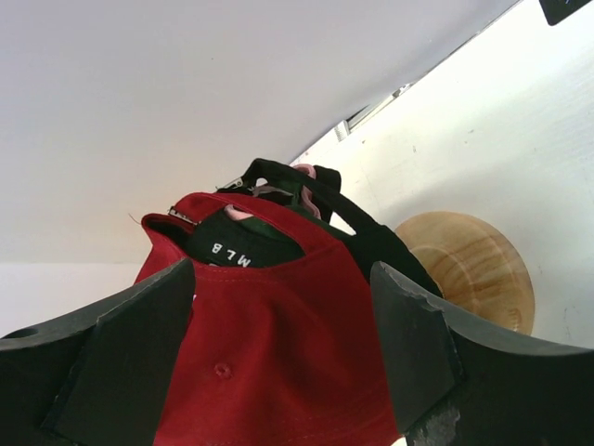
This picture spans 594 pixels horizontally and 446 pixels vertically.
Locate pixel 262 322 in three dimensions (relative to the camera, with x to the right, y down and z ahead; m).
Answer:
(-0.016, 0.043, 0.168)

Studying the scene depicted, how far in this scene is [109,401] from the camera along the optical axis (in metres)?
0.083

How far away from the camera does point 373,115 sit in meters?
0.459

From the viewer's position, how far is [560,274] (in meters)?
0.261

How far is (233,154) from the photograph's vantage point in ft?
1.852

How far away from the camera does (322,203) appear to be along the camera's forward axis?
22.1cm

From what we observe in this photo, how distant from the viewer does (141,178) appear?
59.3 centimetres

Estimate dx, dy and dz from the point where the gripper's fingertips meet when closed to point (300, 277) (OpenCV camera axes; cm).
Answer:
(0.8, 0.6, 1.9)

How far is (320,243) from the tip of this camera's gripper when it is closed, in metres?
0.031

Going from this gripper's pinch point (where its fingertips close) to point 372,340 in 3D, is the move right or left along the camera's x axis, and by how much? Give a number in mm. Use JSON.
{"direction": "right", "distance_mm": 41}

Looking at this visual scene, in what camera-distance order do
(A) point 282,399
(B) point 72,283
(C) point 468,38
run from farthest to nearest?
1. (B) point 72,283
2. (C) point 468,38
3. (A) point 282,399

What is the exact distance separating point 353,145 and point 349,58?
4.25 inches

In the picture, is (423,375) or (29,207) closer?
(423,375)

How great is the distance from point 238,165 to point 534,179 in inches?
17.01

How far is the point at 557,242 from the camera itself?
0.863 feet

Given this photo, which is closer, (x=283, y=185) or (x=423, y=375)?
(x=423, y=375)

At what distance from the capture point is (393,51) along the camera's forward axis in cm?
37.9

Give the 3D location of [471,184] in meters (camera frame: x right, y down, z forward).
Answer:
(0.156, -0.039, 0.323)

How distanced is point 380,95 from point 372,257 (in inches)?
12.99

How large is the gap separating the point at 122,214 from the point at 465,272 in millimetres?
644

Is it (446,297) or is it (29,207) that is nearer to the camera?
(446,297)

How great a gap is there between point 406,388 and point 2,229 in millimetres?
858

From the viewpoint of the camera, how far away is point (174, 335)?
0.124m

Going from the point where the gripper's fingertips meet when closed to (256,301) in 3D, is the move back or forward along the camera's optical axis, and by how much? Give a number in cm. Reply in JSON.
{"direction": "forward", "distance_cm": 2.1}

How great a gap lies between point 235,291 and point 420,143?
0.921 ft

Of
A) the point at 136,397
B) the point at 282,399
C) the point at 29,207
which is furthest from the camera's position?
the point at 29,207

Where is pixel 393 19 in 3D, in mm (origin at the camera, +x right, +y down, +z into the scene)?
(90, -196, 339)
